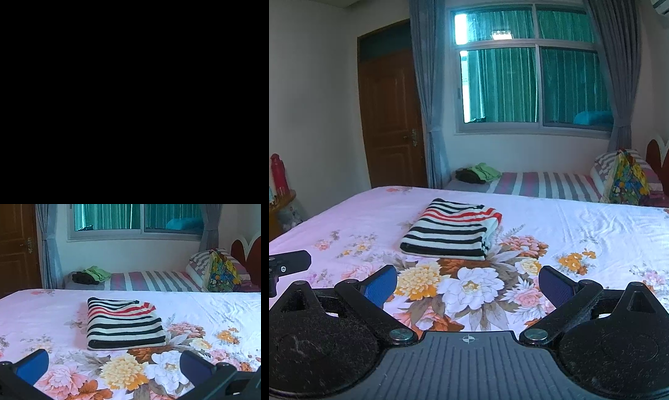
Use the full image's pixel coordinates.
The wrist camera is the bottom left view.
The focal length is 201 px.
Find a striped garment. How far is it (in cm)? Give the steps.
Position in the image: (124, 325)
Edges: (87, 323), (162, 325)
Apparent size = √((162 − 87)² + (325 − 323)²) = 75 px
True size ≈ 20.7 cm
Depth = focal length × true size / apparent size = 201 × 20.7 / 75 = 55.5 cm
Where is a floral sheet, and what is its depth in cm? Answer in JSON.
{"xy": [242, 314], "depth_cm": 70.2}
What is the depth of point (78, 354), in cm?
49.7
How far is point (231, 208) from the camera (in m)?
1.969
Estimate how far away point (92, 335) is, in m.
0.505
